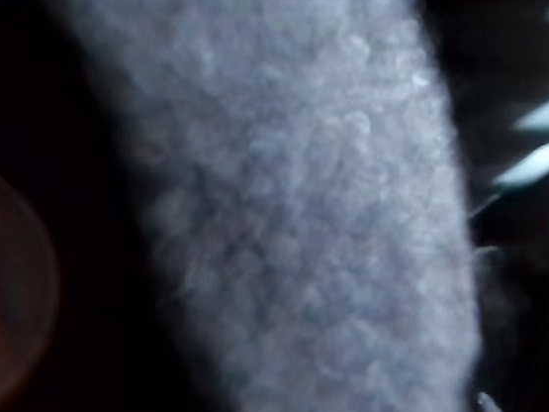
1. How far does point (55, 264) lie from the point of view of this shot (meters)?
0.106m or so.
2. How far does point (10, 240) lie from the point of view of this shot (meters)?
0.107m or so.
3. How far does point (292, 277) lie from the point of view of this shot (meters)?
0.070m or so.
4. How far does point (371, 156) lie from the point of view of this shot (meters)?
0.077m or so.
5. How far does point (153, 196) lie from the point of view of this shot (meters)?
0.080m or so.
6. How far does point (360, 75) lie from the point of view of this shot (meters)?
0.080m or so.
